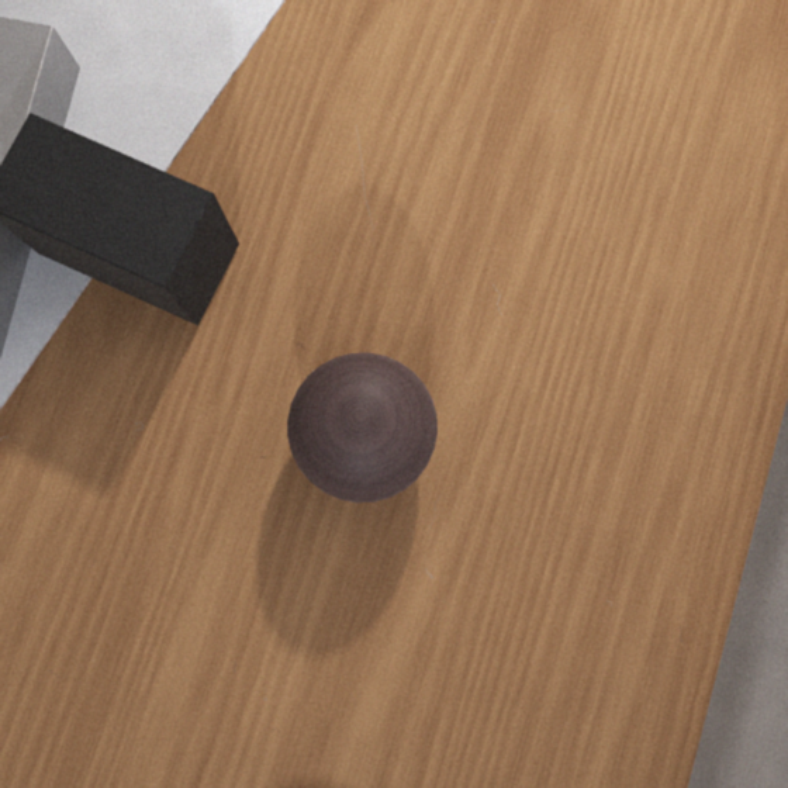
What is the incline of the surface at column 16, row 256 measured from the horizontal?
90 deg
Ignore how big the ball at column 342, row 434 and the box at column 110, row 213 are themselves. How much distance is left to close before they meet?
5.5 centimeters
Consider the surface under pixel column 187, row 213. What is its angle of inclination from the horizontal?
0 deg
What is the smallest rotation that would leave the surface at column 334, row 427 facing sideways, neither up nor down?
69 deg
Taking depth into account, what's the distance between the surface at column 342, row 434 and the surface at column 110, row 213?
11.5 centimeters
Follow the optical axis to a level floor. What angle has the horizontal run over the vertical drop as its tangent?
10 deg
